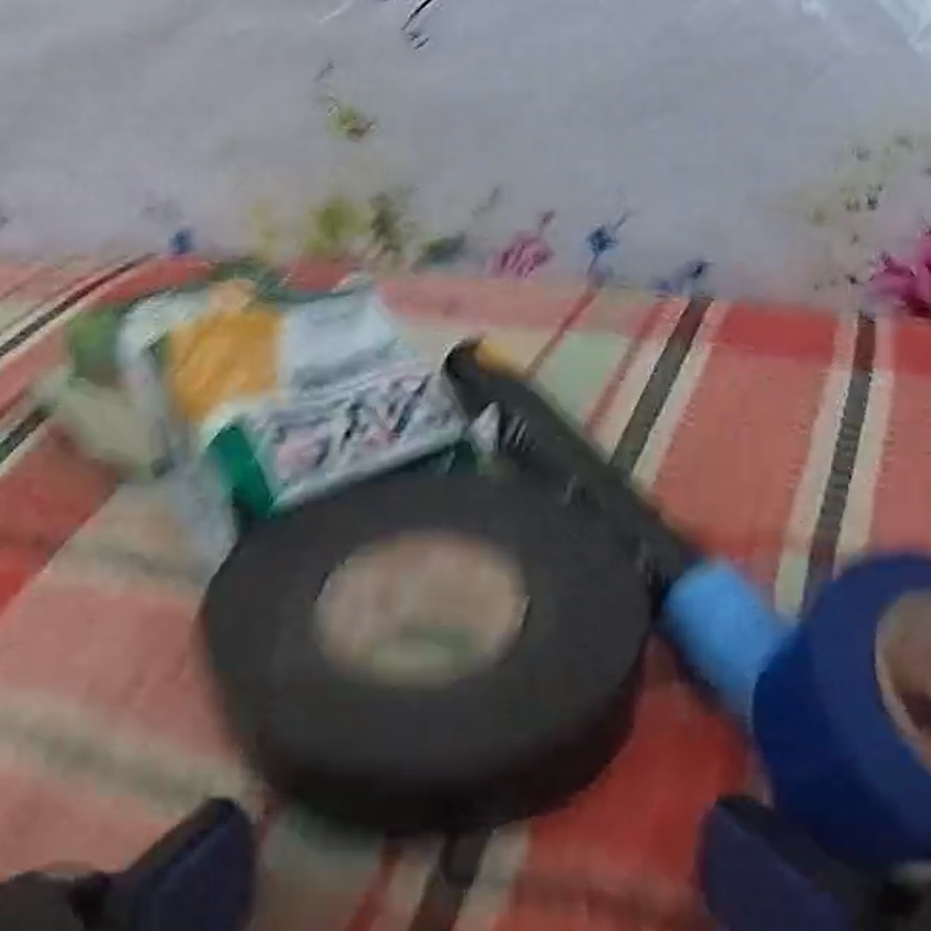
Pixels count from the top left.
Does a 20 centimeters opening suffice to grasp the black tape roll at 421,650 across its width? yes
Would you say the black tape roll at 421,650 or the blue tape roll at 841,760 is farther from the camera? the black tape roll
